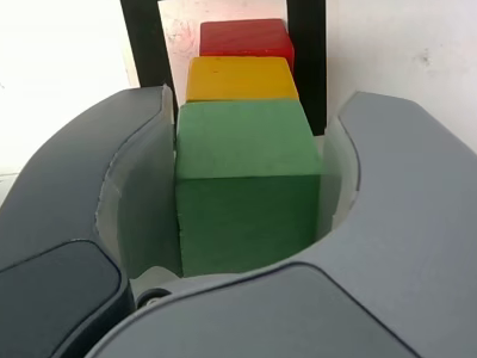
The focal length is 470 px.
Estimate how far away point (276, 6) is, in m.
0.224
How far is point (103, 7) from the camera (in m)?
0.230
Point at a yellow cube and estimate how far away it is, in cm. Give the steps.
Position in the image: (216, 76)
Opposite edges: (189, 78), (292, 78)
Size in the image = 292 − 189 = 103 px
Real size ≈ 3.8 cm
Distance from the camera = focal length × real size / size in the image = 470 × 3.8 / 103 = 17.3 cm
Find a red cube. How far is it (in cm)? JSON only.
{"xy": [264, 37], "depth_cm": 20.6}
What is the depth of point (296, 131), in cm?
13.0
